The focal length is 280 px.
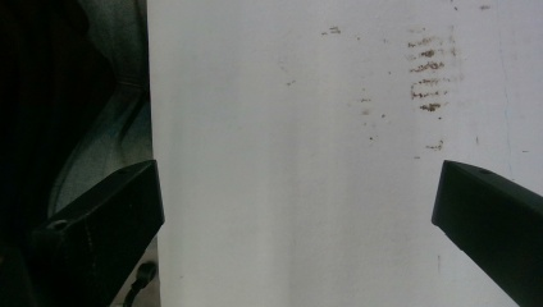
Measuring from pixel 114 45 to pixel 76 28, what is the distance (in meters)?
0.046

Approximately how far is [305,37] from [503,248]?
0.682 feet

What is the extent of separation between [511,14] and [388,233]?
208 millimetres

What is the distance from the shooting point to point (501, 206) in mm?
70

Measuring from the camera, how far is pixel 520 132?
0.744ft

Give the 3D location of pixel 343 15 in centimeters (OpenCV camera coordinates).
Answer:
(6.2, -11.6, 23.5)

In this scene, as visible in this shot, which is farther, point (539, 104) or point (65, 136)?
point (65, 136)

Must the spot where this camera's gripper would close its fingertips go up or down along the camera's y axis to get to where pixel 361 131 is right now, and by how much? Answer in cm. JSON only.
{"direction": "up", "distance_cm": 2.5}

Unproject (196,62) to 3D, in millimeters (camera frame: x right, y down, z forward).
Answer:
(-64, -78, 238)

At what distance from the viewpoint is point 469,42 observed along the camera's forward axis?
231 mm

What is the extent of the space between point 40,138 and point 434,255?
1.282ft

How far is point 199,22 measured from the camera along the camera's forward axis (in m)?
0.239

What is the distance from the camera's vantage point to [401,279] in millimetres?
228

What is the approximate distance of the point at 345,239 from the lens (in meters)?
0.230

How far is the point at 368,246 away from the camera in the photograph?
0.230m

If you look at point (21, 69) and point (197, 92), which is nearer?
point (197, 92)

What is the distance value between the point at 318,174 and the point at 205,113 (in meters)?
0.108

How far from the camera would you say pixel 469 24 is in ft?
0.757

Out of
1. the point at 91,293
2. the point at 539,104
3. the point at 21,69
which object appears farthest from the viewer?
the point at 21,69

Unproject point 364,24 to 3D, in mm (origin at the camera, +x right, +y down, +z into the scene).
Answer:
(79, -109, 234)

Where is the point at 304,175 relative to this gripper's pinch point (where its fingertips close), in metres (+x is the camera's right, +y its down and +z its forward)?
(0.019, 0.012, 0.121)

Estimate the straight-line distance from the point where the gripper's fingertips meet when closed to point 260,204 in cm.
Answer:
12.8

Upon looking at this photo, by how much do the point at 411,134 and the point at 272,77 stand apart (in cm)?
12.6

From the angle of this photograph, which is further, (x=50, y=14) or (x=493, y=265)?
(x=50, y=14)

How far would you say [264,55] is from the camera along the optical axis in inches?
9.31

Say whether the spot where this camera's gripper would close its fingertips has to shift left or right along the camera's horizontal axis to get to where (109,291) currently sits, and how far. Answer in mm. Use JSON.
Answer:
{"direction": "left", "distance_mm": 49}

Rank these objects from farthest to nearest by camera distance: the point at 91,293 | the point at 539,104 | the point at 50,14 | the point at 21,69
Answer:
1. the point at 50,14
2. the point at 21,69
3. the point at 539,104
4. the point at 91,293
